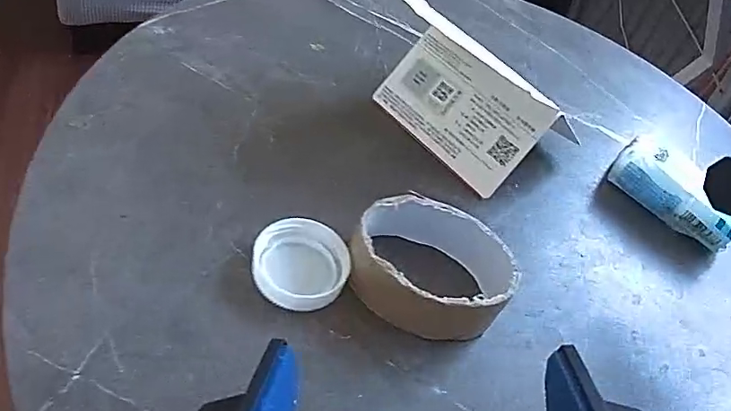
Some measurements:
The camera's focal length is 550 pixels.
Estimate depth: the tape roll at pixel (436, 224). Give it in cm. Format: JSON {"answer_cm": 19.5}
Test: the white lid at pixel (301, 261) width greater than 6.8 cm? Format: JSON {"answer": false}
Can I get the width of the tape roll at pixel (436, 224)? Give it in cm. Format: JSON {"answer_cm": 5.1}
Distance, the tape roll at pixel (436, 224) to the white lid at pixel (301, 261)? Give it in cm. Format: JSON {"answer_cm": 4.9}
